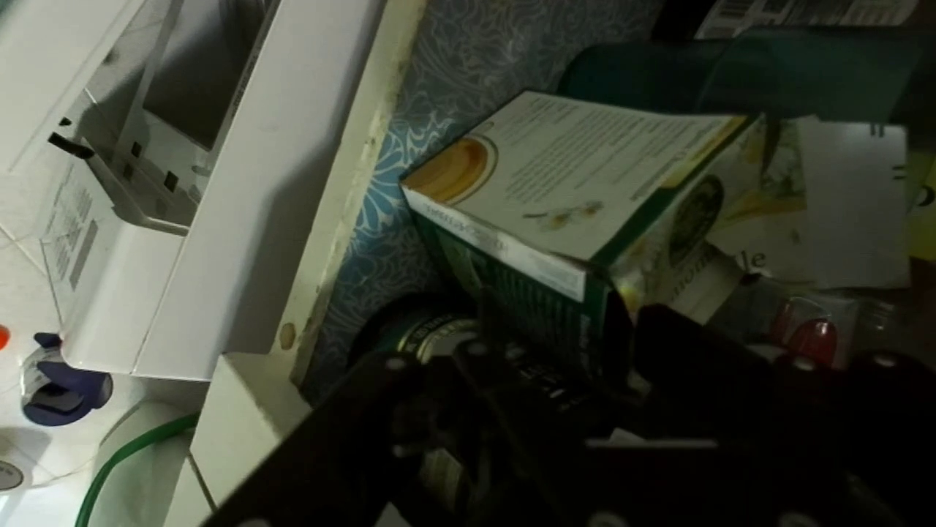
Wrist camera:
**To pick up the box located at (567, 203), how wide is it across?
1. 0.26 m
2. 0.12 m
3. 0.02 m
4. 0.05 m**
2

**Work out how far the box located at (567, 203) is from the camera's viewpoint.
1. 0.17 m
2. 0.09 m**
1

